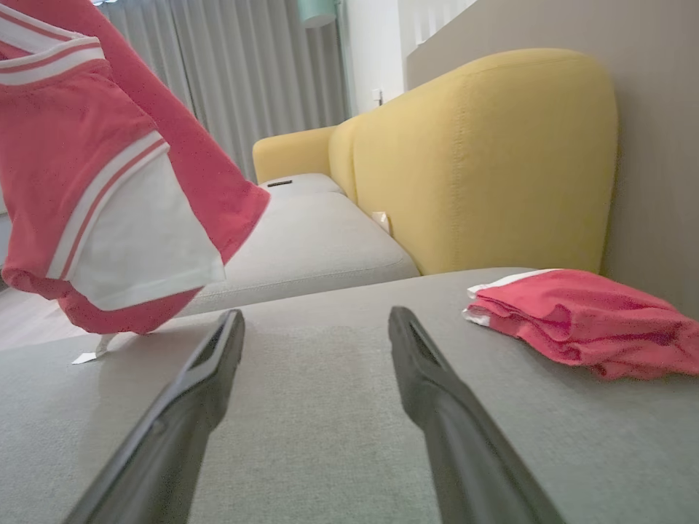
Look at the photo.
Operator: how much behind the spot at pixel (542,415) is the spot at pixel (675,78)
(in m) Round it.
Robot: 0.30
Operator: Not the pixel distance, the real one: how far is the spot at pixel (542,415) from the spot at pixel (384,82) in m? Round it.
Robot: 2.31
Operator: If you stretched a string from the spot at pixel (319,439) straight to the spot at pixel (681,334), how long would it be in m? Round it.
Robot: 0.28
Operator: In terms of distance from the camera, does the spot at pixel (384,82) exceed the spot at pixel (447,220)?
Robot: yes
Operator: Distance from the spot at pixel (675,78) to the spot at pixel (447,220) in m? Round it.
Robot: 0.37
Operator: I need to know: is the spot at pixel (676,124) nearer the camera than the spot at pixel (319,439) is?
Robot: no
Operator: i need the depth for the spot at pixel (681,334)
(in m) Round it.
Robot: 0.28
